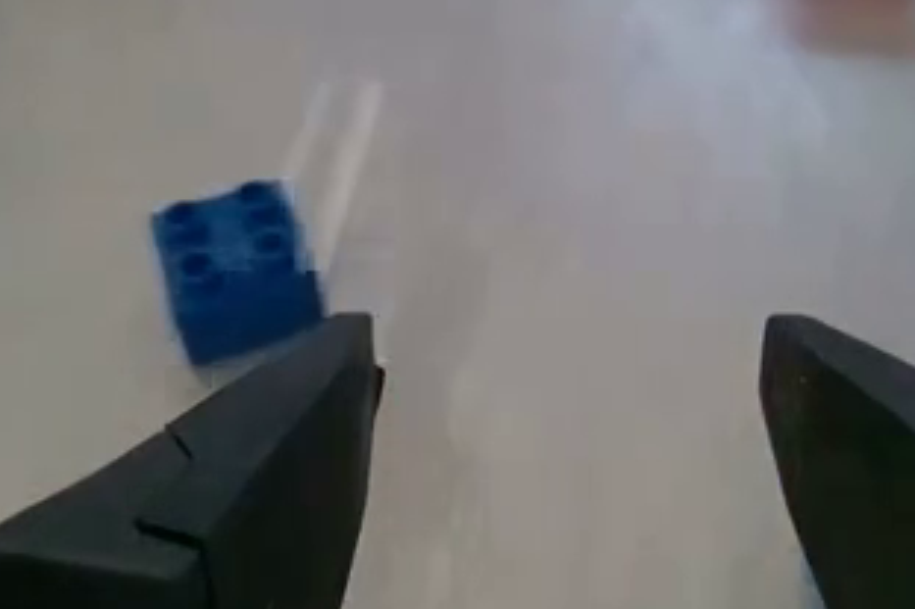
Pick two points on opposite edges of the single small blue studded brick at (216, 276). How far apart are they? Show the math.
True span ≈ 3.1 cm
Edge pixels: (166, 293), (307, 248)
Apparent span = sqrt((307 - 166)^2 + (293 - 248)^2) = 148 px
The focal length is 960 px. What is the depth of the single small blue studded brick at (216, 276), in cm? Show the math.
Distance = focal length * true span / apparent span = 960 * 3.1 / 148 = 20.1 cm
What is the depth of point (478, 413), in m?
0.202
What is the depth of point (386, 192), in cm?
24.8
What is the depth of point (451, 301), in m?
0.223
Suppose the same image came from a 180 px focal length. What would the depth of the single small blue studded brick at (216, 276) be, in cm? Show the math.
Distance = focal length * true span / apparent span = 180 * 3.1 / 148 = 3.8 cm
